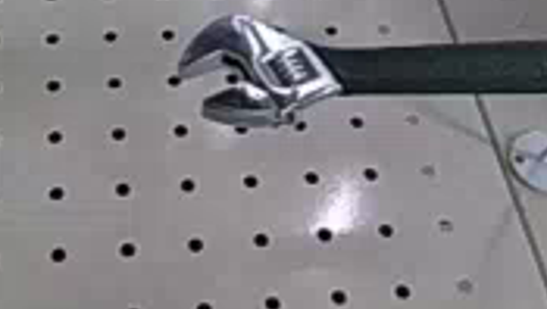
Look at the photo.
Operator: Where in the image can you see a wrench?
Robot: [389, 73]
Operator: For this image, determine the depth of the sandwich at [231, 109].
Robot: I can't spot any sandwich.
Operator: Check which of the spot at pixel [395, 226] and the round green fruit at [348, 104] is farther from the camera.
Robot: This image doesn't seem to have a round green fruit in it.
